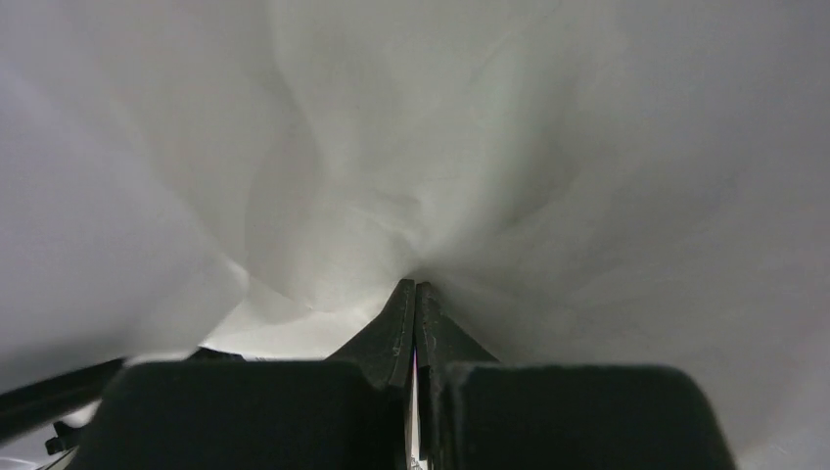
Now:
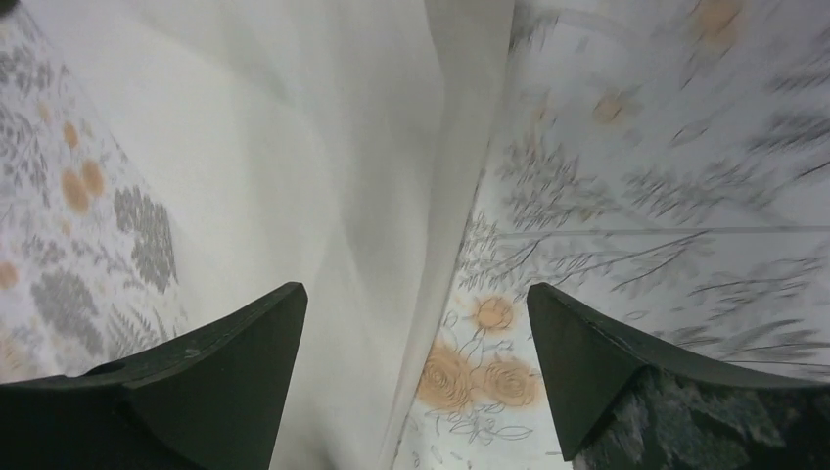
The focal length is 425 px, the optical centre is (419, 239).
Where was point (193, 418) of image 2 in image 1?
on the gripper
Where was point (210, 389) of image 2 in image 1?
on the gripper
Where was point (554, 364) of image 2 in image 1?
on the gripper
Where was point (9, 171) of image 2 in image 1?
out of view
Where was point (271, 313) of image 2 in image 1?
on the gripper
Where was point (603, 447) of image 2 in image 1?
on the gripper
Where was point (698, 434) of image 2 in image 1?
on the gripper
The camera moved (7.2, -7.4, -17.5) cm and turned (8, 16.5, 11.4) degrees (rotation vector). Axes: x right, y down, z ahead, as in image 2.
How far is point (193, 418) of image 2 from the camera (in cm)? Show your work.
Match in image 1: it moves with the camera, so can't triangulate
Estimated depth ~ 7.7 cm
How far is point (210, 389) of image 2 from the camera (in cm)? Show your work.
Match in image 1: it moves with the camera, so can't triangulate
Estimated depth ~ 8.3 cm
